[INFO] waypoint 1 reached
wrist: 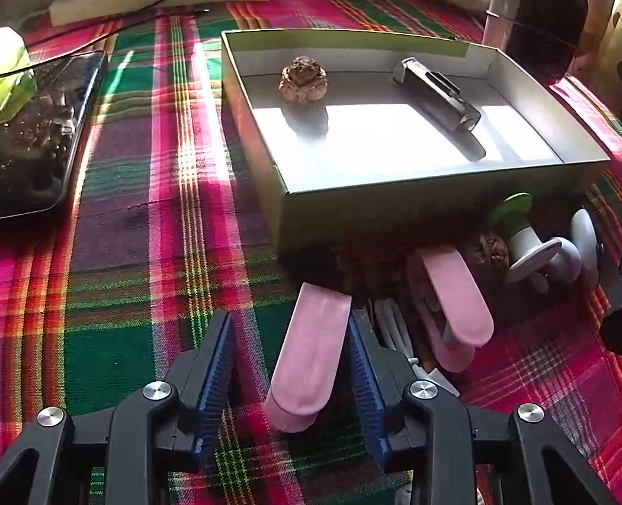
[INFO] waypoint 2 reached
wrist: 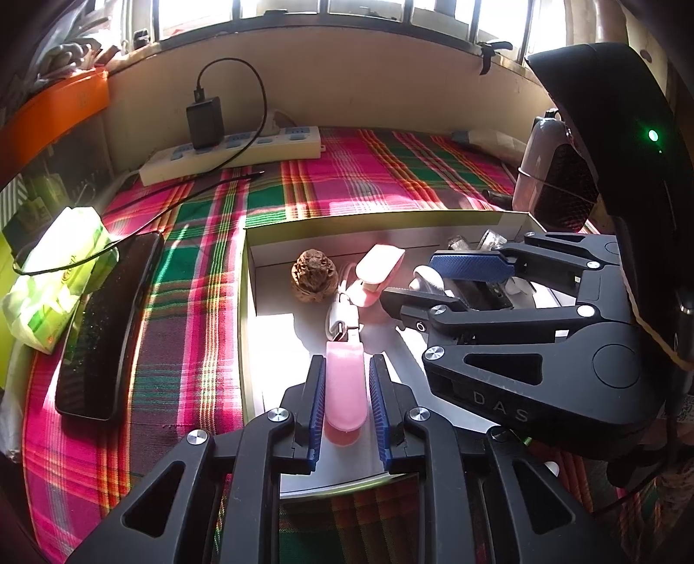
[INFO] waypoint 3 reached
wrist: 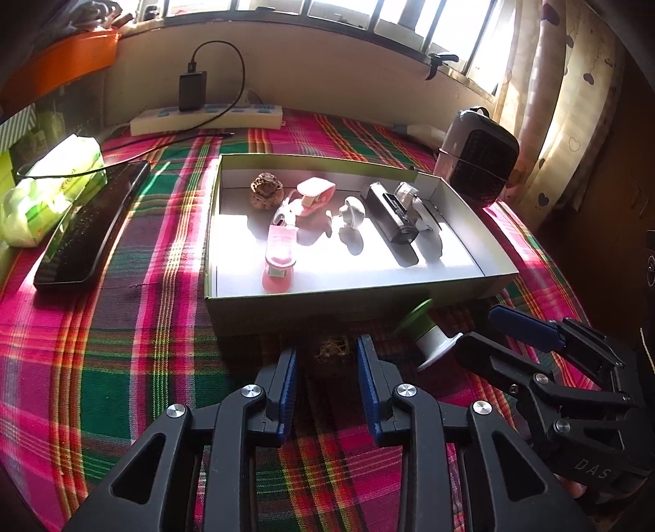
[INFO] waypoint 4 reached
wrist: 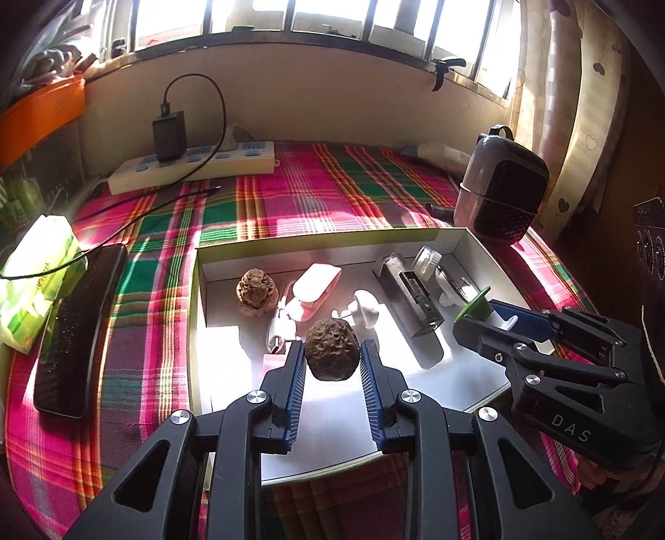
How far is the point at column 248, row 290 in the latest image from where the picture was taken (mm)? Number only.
150
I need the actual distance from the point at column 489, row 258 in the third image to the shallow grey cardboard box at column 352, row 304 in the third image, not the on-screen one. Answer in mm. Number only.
171
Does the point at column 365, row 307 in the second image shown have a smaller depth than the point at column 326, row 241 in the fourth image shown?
yes
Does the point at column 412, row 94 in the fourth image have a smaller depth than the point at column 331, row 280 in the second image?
no
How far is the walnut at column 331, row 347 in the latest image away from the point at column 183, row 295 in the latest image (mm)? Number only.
128
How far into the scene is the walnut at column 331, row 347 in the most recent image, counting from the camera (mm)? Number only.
110
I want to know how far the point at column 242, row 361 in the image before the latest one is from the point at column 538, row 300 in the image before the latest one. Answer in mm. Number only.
319
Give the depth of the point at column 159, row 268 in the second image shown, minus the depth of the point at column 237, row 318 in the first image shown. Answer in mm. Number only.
43
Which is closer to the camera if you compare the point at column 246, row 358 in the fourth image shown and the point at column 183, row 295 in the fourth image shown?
point at column 246, row 358 in the fourth image shown
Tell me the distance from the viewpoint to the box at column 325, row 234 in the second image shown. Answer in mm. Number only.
172
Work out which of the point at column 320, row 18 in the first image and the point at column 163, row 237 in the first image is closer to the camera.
point at column 163, row 237 in the first image
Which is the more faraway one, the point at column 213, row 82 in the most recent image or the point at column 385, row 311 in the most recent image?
point at column 213, row 82 in the most recent image
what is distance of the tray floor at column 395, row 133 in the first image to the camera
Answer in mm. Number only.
209
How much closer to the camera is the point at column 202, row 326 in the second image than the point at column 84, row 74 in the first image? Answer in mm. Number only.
42
